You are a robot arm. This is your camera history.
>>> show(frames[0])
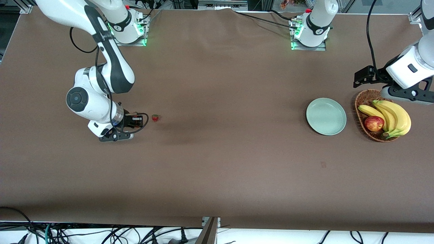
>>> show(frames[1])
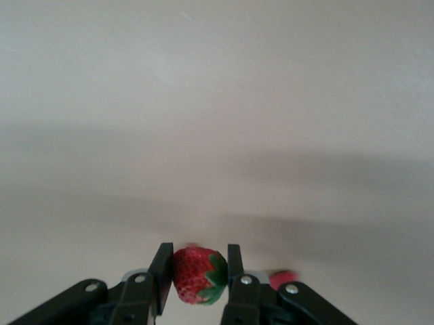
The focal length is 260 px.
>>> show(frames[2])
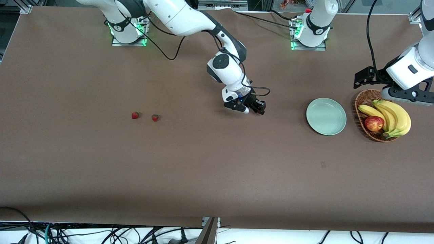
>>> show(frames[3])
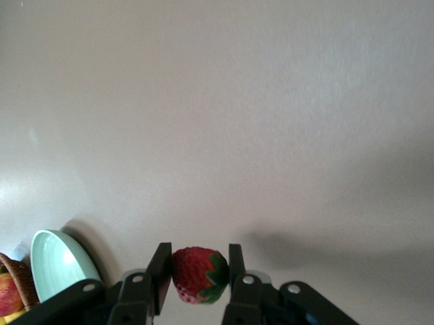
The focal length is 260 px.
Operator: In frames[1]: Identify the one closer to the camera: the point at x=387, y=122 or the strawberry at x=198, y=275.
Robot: The strawberry at x=198, y=275
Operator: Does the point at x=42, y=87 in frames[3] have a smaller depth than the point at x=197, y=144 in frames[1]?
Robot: Nope
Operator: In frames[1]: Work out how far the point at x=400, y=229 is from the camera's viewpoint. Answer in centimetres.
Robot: 25.3 centimeters
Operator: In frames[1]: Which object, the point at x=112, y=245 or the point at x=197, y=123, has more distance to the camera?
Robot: The point at x=112, y=245
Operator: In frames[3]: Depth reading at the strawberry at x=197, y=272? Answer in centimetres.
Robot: 13.7 centimeters
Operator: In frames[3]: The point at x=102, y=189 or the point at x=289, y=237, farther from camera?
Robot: The point at x=102, y=189
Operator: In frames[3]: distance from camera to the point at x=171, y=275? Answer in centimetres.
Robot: 15.3 centimeters
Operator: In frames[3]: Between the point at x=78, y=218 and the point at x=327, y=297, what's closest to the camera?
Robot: The point at x=327, y=297
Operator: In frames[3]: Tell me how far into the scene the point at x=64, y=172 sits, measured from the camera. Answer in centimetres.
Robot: 37.2 centimeters
